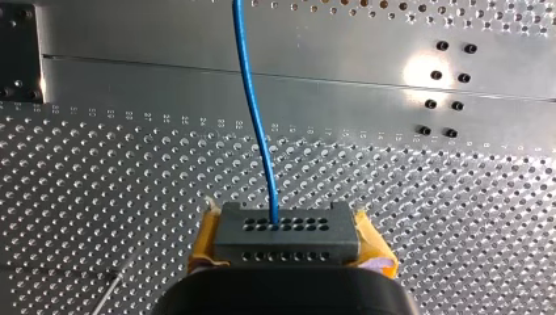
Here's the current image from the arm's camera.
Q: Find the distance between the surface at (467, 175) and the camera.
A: 457 mm
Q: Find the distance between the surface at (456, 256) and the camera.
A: 492 mm
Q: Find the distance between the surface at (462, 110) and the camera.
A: 434 mm
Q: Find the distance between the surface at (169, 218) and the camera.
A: 471 mm
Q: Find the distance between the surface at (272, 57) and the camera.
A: 415 mm
